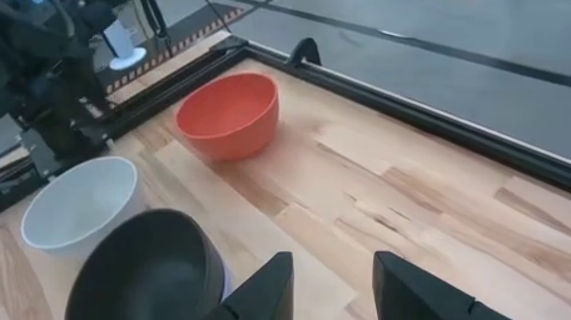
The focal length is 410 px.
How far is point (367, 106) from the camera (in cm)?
59.6
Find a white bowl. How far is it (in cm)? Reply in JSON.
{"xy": [88, 200], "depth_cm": 55.5}
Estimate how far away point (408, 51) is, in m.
2.28
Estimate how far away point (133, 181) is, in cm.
53.2
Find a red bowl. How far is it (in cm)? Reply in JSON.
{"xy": [227, 118], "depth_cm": 63.5}
